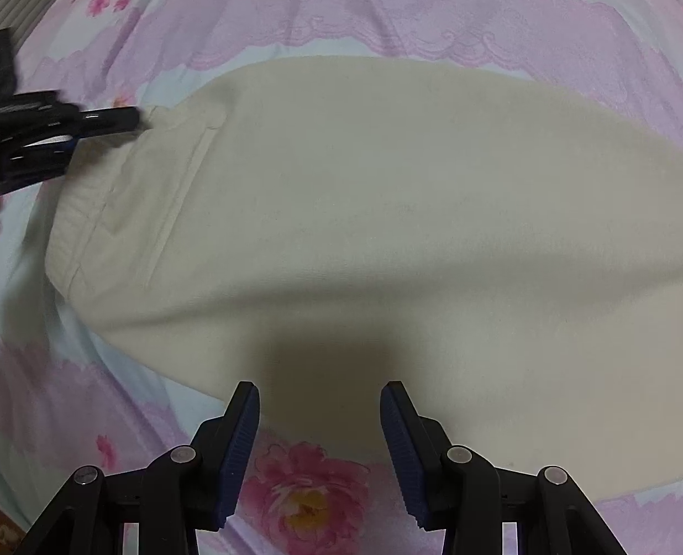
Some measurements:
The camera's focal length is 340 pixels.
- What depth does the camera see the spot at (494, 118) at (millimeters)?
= 177
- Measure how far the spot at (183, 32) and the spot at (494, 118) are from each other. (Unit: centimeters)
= 27.8
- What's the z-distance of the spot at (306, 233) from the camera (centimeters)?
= 16.9
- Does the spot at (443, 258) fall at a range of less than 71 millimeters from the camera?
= no
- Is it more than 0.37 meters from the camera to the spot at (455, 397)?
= no
